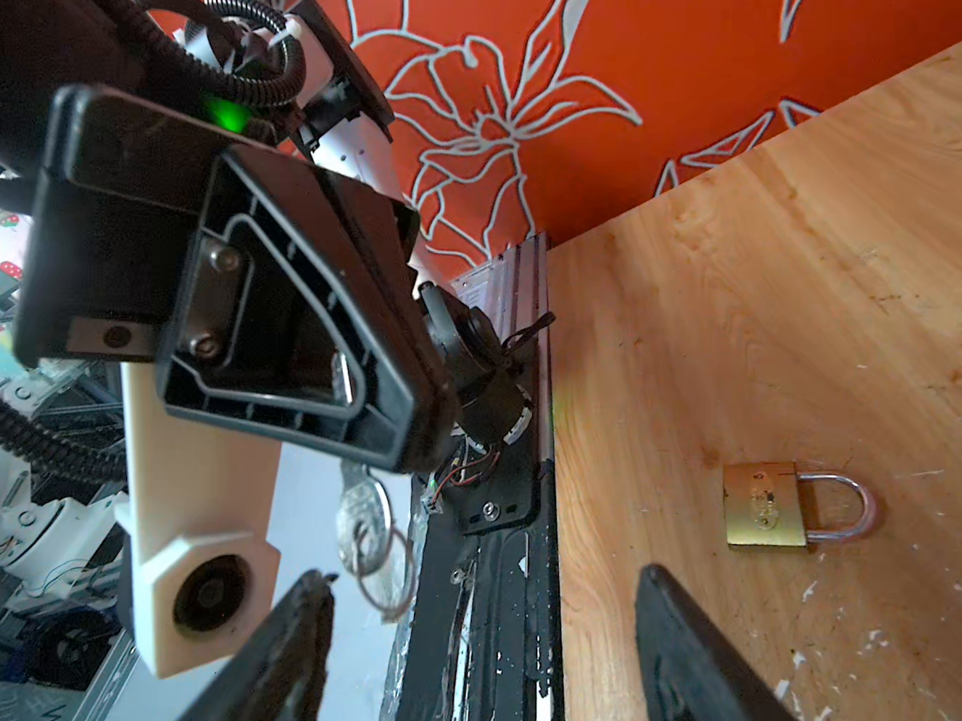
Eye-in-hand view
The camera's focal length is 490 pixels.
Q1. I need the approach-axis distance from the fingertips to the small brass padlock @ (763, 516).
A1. 131 mm

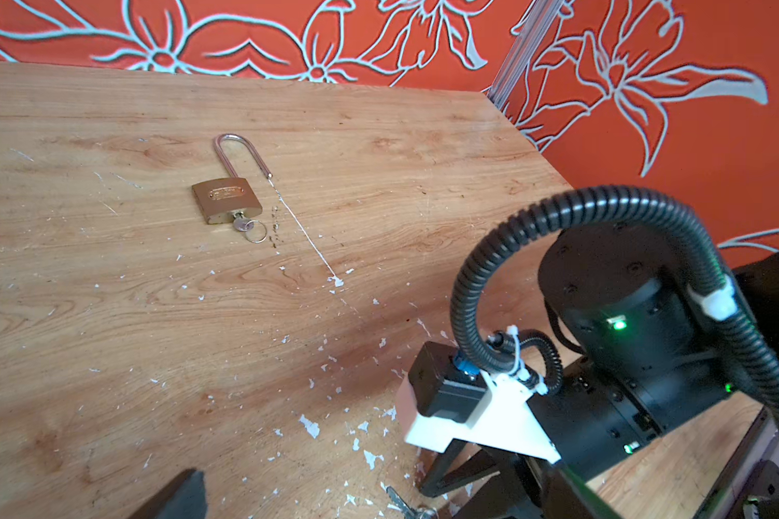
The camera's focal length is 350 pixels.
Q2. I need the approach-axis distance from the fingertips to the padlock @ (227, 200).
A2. 301 mm

